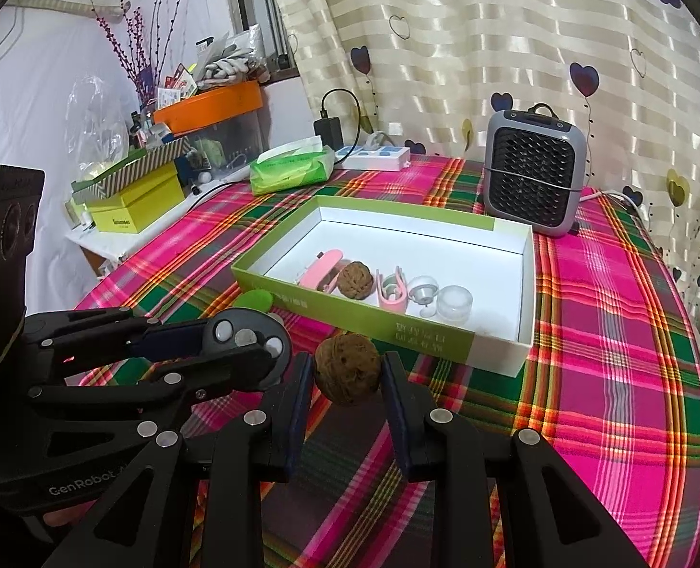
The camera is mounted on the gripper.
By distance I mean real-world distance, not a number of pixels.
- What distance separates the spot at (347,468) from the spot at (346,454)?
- 0.9 centimeters
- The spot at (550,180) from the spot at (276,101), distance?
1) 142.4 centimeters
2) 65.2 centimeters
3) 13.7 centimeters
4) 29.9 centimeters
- 2
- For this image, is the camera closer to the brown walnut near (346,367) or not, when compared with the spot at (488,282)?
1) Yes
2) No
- 1
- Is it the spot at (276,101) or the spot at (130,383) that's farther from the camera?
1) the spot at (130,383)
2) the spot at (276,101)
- 2
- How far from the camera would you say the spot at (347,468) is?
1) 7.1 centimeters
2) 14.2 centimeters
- 2
